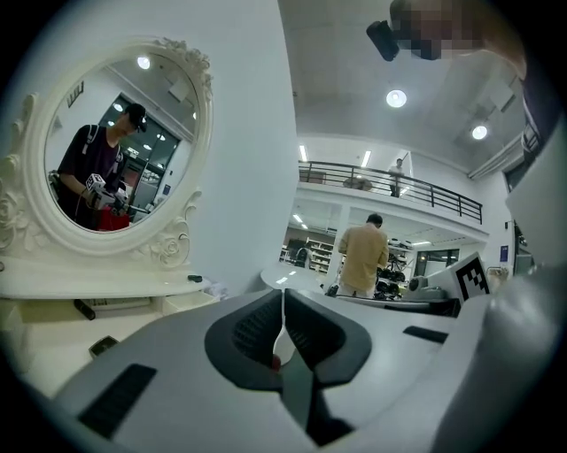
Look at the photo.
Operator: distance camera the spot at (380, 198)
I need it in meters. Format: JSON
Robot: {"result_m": 3.204}
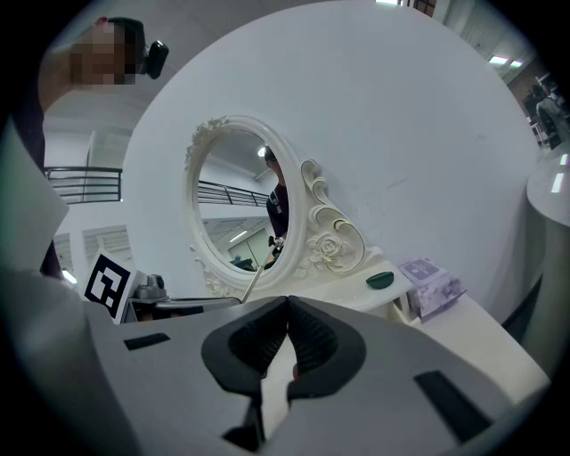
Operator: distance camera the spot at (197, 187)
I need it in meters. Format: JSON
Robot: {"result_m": 0.557}
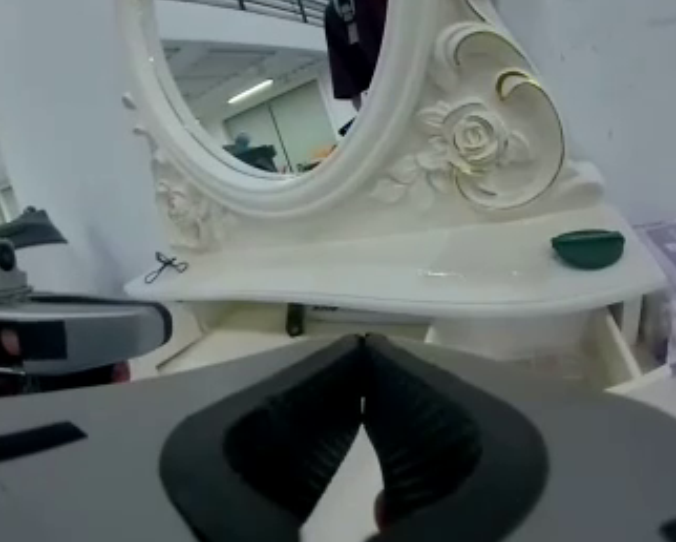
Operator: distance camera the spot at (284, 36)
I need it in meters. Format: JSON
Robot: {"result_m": 3.633}
